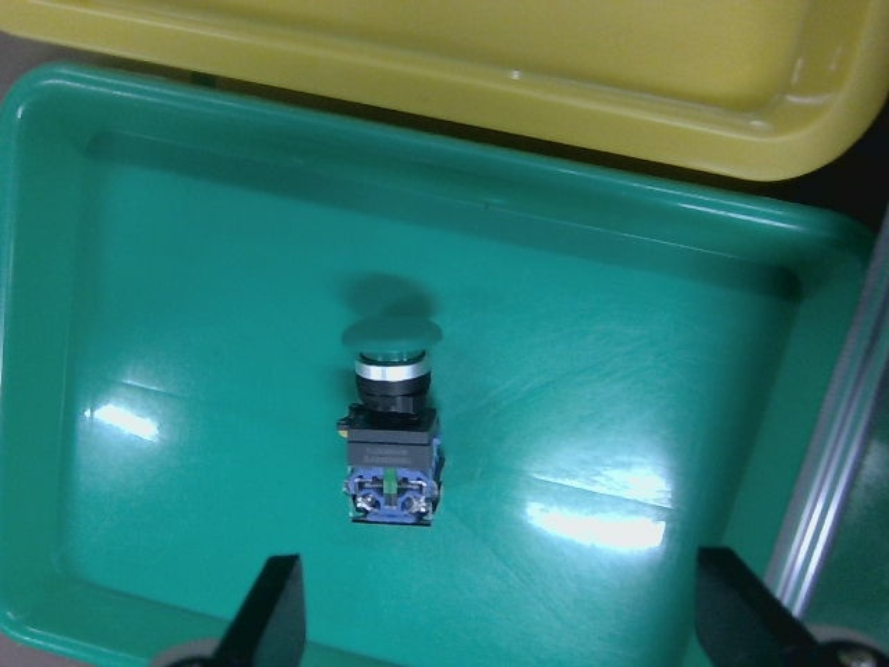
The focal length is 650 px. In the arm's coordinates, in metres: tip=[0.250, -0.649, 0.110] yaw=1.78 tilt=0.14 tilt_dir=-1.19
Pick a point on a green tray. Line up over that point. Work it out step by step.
Green tray: pixel (643, 330)
Going straight down, the gripper lands at: (514, 435)
Error right in the image ≈ 0.051 m
Error up in the image ≈ 0.044 m
Image right, in the arm's axes = (cos(yaw), sin(yaw)) = (cos(1.78), sin(1.78)) = (-0.208, 0.978)
Image up, in the arm's axes = (-sin(yaw), cos(yaw)) = (-0.978, -0.208)
Move = error right · image right + error up · image up = 0.051 · (-0.208, 0.978) + 0.044 · (-0.978, -0.208) = (-0.054, 0.041) m
New position = tip + move = (0.250, -0.649) + (-0.054, 0.041) = (0.196, -0.608) m
Distance to move = √((-0.054)² + 0.041²) = 0.068 m
Lined up before the move (within 0.02 m)? 0.068 ≥ 0.02, so no
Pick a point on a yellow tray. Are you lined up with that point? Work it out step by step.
Yellow tray: pixel (757, 91)
Going straight down, the gripper lands at: (514, 435)
Error right in the image ≈ 0.089 m
Error up in the image ≈ 0.132 m
Image right, in the arm's axes = (cos(yaw), sin(yaw)) = (cos(1.78), sin(1.78)) = (-0.208, 0.978)
Image up, in the arm's axes = (-sin(yaw), cos(yaw)) = (-0.978, -0.208)
Move = error right · image right + error up · image up = 0.089 · (-0.208, 0.978) + 0.132 · (-0.978, -0.208) = (-0.148, 0.060) m
New position = tip + move = (0.250, -0.649) + (-0.148, 0.060) = (0.102, -0.589) m
Distance to move = √((-0.148)² + 0.060²) = 0.160 m
Lined up (within 0.02 m)? 0.160 ≥ 0.02, so no
